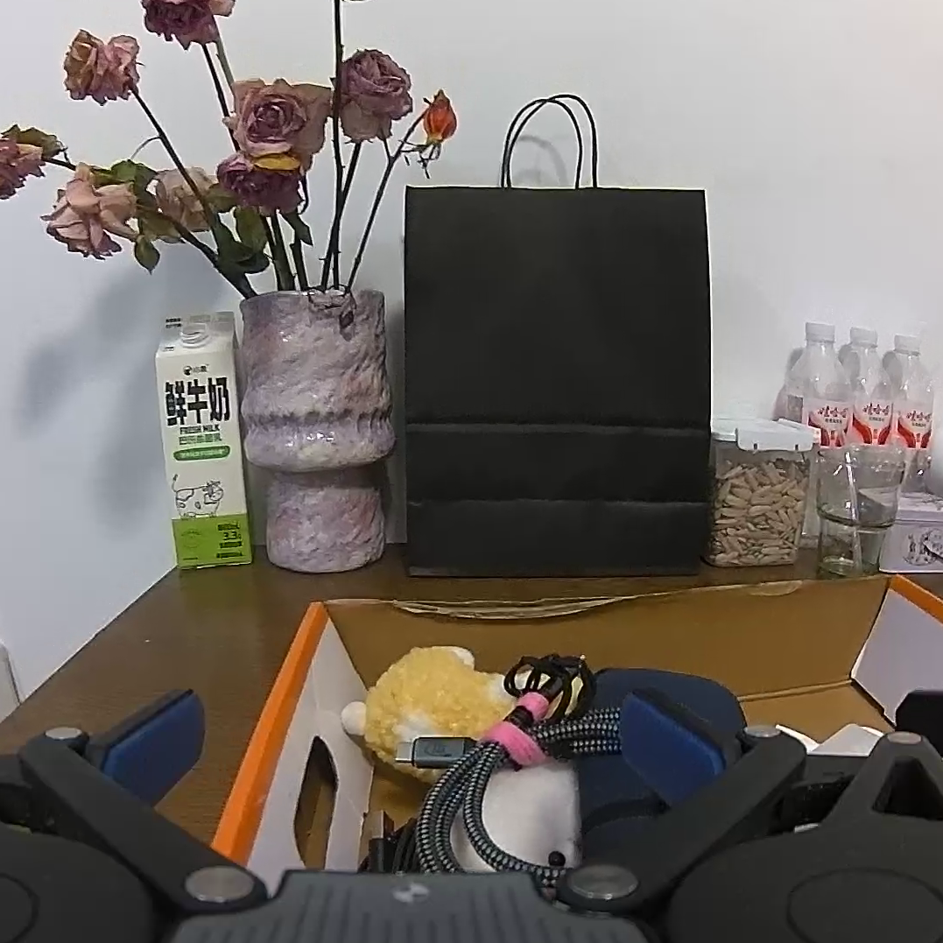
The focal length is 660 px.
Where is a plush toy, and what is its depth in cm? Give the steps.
Position in the image: (435, 690)
Edges: (377, 756), (474, 666)
Size in pixels = √((474 − 377)² + (756 − 666)²) = 132 px
Real size ≈ 5.7 cm
Depth = focal length × real size ÷ size in pixels = 660 × 5.7 ÷ 132 = 28.5 cm
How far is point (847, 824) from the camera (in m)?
0.06
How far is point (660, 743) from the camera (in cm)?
11.7
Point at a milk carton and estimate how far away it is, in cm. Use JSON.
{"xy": [197, 386], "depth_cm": 55.2}
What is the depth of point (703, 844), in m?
0.07
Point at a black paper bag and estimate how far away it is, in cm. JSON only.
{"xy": [557, 315], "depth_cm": 49.9}
